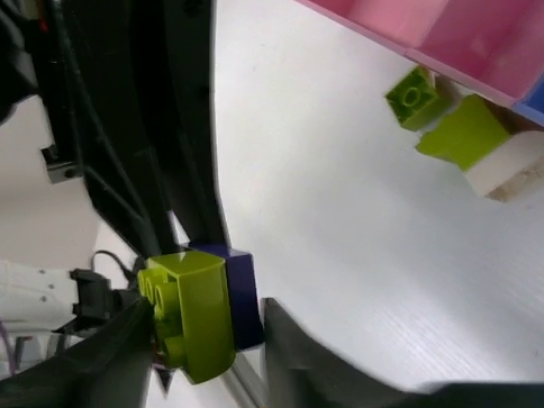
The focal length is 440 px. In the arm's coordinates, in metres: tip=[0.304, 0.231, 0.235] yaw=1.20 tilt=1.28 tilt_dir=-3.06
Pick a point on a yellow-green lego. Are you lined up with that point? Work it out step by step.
Yellow-green lego: pixel (184, 282)
Going straight down, the gripper lands at: (504, 314)
Gap right in the picture ≈ 0.022 m (measured parallel to the ground, though from here the point appears left of the landing spot)
Gap up in the picture ≈ 0.004 m
Picture right, in the arm's axes = (cos(yaw), sin(yaw)) = (cos(1.20), sin(1.20)) = (0.362, 0.932)
Picture up, in the arm's axes = (-sin(yaw), cos(yaw)) = (-0.932, 0.362)
Move = gap right × picture right + gap up × picture up = 0.022 × (0.362, 0.932) + 0.004 × (-0.932, 0.362) = (0.004, 0.022) m
Goal = tip + move = (0.304, 0.231) + (0.004, 0.022) = (0.308, 0.253) m
Length of the move = √(0.004² + 0.022²) = 0.022 m
Lined up (within 0.02 m)? 0.022 ≥ 0.02, so no
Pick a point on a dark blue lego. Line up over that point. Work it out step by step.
Dark blue lego: pixel (239, 262)
Going straight down, the gripper lands at: (504, 314)
Gap right in the picture ≈ 0.020 m (measured parallel to the ground, though from here the point appears left of the landing spot)
Gap up in the picture ≈ 0.011 m
Picture right, in the arm's axes = (cos(yaw), sin(yaw)) = (cos(1.20), sin(1.20)) = (0.362, 0.932)
Picture up, in the arm's axes = (-sin(yaw), cos(yaw)) = (-0.932, 0.362)
Move = gap right × picture right + gap up × picture up = 0.020 × (0.362, 0.932) + 0.011 × (-0.932, 0.362) = (-0.003, 0.023) m
Goal = tip + move = (0.304, 0.231) + (-0.003, 0.023) = (0.301, 0.254) m
Length of the move = √((-0.003)² + 0.023²) = 0.023 m
Lined up before moving (within 0.02 m)? 0.023 ≥ 0.02, so no
